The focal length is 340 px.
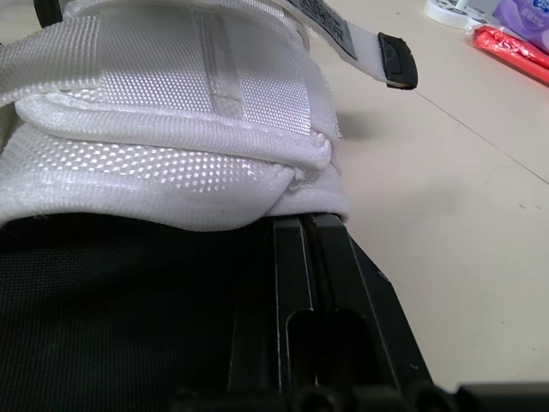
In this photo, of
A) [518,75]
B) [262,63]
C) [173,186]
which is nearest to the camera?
[173,186]

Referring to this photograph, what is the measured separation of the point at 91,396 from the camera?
69 millimetres

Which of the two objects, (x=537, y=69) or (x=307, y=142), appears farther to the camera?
(x=537, y=69)

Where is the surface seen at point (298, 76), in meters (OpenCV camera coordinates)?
(0.006, -0.035, 0.090)

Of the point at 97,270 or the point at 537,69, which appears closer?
the point at 97,270

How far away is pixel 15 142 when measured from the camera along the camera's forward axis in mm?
64

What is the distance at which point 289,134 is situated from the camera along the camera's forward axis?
0.251ft

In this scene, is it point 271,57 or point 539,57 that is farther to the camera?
point 539,57

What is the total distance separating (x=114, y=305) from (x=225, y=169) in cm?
4.3

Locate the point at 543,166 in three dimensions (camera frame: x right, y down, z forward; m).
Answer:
(0.177, -0.025, 0.217)

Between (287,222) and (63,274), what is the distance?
0.178 ft

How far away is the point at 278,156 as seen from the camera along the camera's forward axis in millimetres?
72

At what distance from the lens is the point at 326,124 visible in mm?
86

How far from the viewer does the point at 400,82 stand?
15.2 centimetres

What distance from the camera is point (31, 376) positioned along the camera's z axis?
6.8cm

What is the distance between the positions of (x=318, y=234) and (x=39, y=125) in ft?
0.190

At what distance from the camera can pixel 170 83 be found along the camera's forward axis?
71mm

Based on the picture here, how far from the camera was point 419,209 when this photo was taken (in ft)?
0.514

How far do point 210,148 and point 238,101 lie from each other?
0.016 meters

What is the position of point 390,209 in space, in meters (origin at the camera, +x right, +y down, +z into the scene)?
(0.052, 0.002, 0.152)

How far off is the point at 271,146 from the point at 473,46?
41.0cm

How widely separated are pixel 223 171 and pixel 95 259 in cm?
4.2

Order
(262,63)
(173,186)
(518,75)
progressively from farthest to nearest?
(518,75), (262,63), (173,186)
